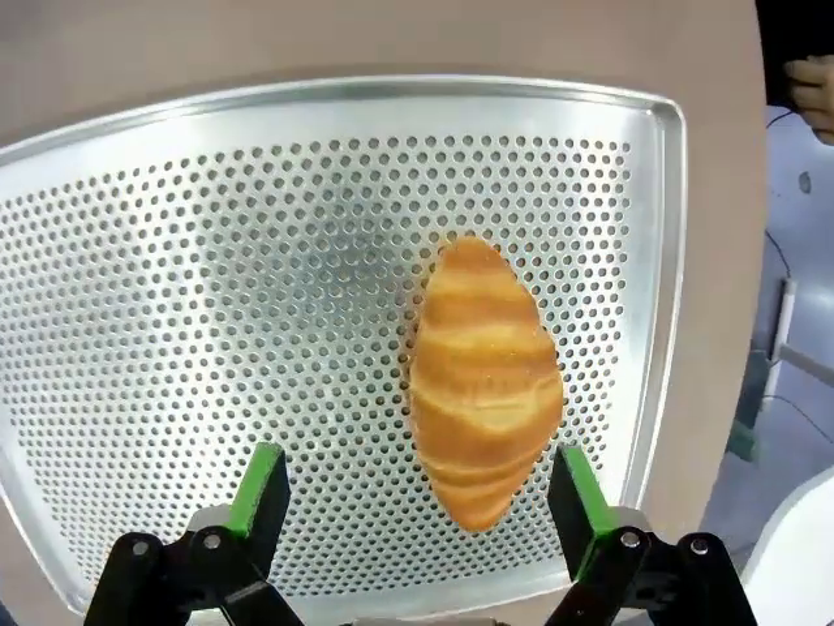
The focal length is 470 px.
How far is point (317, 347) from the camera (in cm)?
20.9
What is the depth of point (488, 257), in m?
0.18
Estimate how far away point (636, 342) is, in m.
0.24
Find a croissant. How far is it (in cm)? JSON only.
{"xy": [485, 378], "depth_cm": 17.7}
